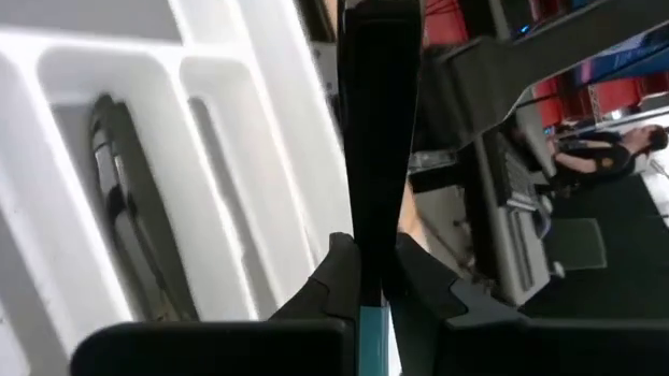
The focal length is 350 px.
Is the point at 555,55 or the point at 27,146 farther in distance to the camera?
the point at 555,55

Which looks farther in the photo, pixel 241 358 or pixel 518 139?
pixel 518 139

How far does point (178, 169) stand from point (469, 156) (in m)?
0.610

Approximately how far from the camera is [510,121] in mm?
687

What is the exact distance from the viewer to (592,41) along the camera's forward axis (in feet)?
0.906

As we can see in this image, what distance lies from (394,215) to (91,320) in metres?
0.146

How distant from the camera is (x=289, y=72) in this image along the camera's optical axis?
27.7cm

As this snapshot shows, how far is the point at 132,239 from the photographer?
179 millimetres

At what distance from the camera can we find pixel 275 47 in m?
0.277

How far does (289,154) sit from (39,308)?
0.621 feet

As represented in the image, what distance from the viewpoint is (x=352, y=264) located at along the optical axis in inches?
3.18

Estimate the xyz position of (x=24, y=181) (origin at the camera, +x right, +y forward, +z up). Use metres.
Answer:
(-0.129, 0.144, 0.003)

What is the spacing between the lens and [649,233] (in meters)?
2.588

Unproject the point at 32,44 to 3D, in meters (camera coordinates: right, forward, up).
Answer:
(-0.111, 0.128, 0.053)

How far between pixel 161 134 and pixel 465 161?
0.619m

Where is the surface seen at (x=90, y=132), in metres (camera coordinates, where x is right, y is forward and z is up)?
(-0.122, 0.174, 0.028)

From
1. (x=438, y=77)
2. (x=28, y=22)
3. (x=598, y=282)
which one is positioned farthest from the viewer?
(x=598, y=282)

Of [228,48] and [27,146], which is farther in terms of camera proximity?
[228,48]

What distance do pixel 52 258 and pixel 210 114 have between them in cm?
12.5

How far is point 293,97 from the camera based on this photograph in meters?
0.281

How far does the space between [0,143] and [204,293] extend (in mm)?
119

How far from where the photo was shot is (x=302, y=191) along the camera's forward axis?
0.298 metres

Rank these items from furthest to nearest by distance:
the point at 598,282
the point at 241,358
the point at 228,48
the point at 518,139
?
the point at 598,282 → the point at 518,139 → the point at 228,48 → the point at 241,358
